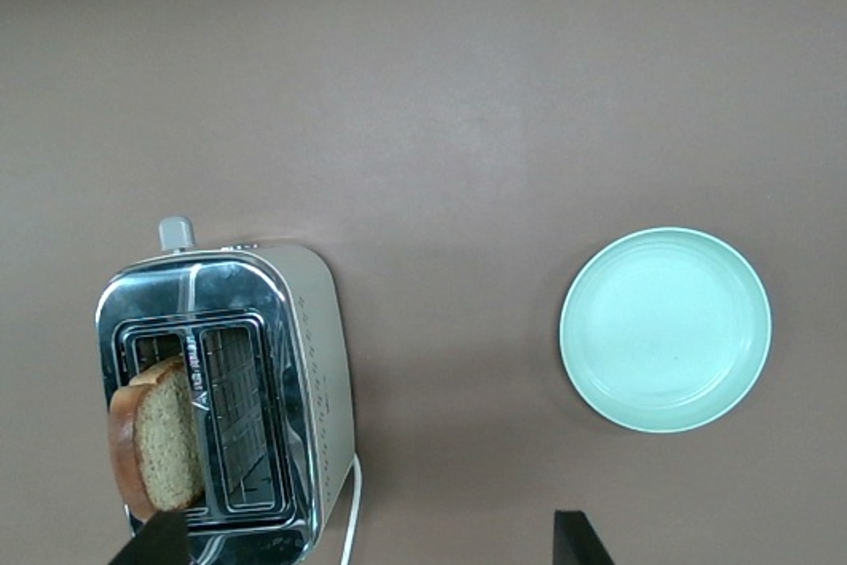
Should a person facing the camera turn right to look at the toaster?
yes
If the gripper slid straight sideways into the toaster, which side of the toaster, as the camera sees it, would take the hit, right or left?
right
